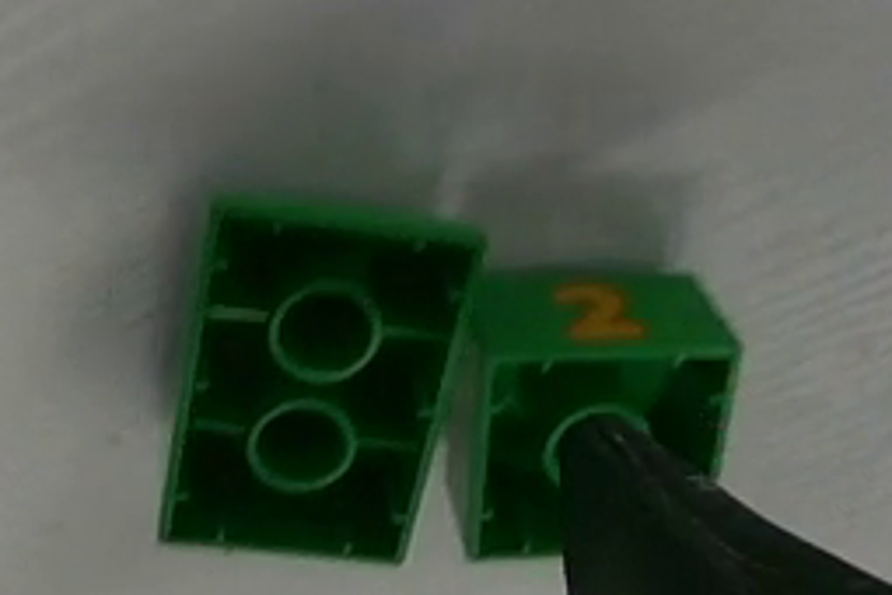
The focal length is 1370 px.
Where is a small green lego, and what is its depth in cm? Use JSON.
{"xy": [327, 316], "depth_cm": 16.0}
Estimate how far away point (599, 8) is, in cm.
16.3
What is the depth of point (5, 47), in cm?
16.0
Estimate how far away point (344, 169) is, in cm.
17.1
